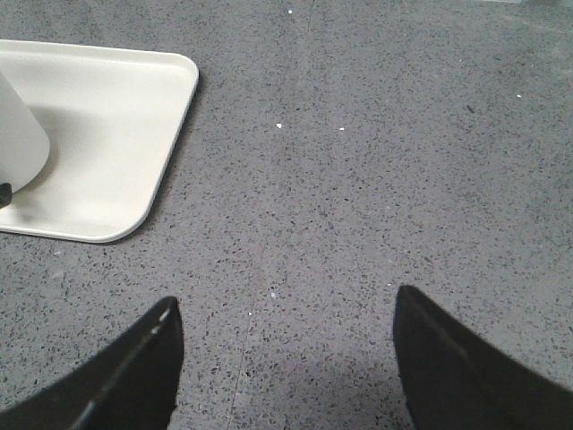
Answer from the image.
the white mug forward offset from fingertips along the gripper's pointing direction ... 237 mm
the white mug horizontal offset from tool tip ... 204 mm left
